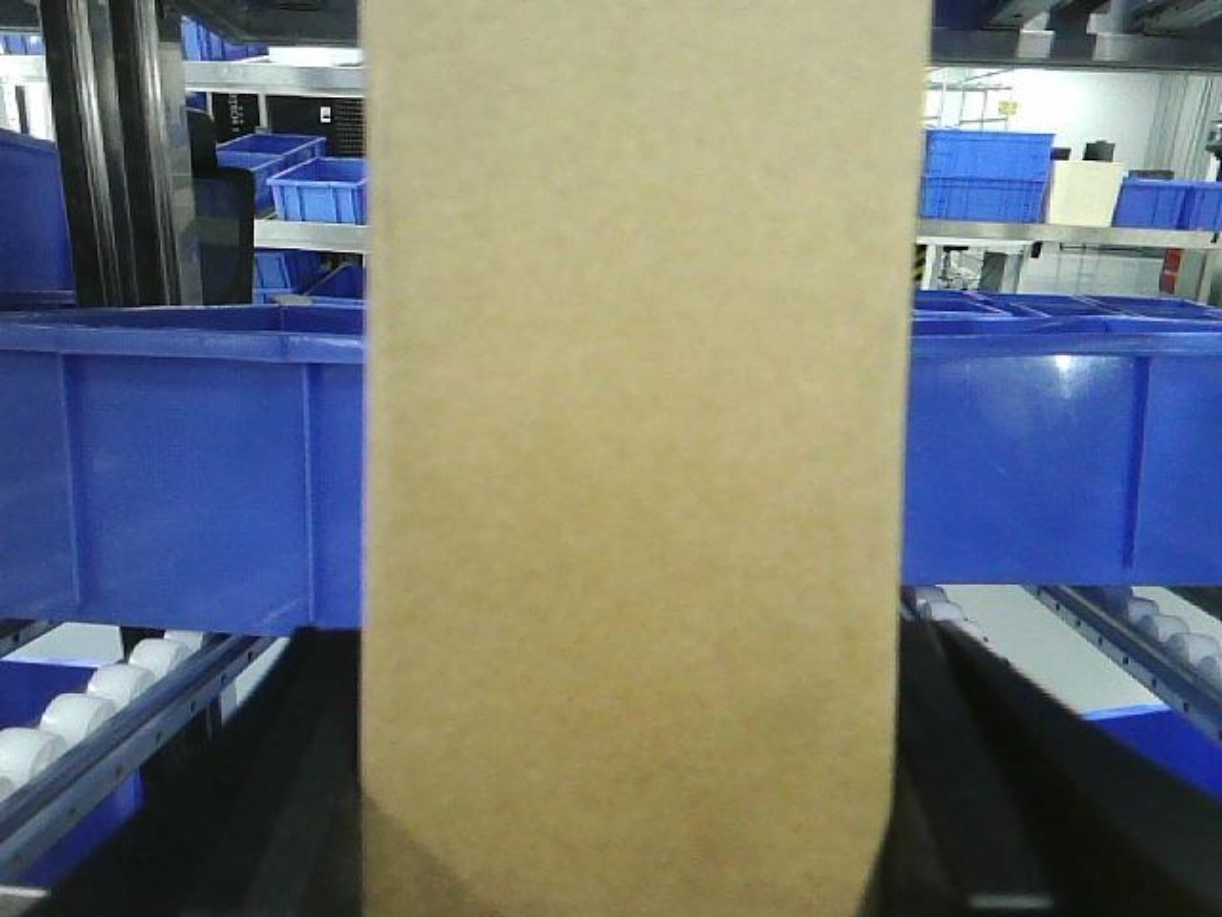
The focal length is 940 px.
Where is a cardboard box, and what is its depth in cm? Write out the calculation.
Pixel: (638, 421)
Opposite edges: (367, 458), (904, 458)
Apparent size = 904 − 367 = 537 px
True size ≈ 4.7 cm
Depth = focal length × true size / apparent size = 940 × 4.7 / 537 = 8.2 cm
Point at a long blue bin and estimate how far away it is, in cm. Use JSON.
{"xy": [172, 476], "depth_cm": 52.5}
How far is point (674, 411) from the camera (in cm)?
8.2
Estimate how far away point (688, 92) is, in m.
0.080
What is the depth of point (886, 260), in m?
0.081
